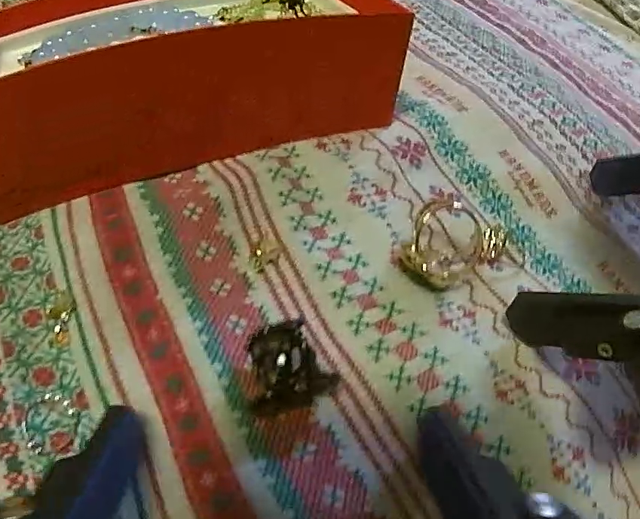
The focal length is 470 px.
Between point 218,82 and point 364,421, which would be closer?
point 364,421

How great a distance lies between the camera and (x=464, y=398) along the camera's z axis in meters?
0.12

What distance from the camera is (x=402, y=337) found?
13.7cm

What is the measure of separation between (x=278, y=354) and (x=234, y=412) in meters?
0.02

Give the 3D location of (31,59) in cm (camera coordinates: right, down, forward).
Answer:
(-11.5, -8.5, 15.0)

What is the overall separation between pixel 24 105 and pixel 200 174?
0.07m

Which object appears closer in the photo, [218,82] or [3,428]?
[3,428]

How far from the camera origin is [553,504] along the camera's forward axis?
7.1 cm

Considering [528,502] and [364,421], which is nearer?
[528,502]

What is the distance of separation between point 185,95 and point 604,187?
18.9cm

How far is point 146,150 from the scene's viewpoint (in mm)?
159

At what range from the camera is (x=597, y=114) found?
25.3 cm

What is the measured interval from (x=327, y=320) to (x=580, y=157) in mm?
173

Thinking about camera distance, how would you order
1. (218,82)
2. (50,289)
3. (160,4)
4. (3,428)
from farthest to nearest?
1. (160,4)
2. (218,82)
3. (50,289)
4. (3,428)

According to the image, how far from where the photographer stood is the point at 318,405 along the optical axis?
0.395ft

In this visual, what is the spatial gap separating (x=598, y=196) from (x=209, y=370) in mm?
194

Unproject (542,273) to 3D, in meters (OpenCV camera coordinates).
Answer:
(0.086, 0.004, 0.164)

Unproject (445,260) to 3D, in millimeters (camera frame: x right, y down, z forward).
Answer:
(45, 0, 162)

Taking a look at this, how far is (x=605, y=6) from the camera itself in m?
0.42

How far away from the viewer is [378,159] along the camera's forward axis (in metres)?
0.19

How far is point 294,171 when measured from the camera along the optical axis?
17.7 centimetres

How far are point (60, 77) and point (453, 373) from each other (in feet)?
0.49

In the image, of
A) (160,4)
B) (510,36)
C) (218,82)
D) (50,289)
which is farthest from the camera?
(510,36)
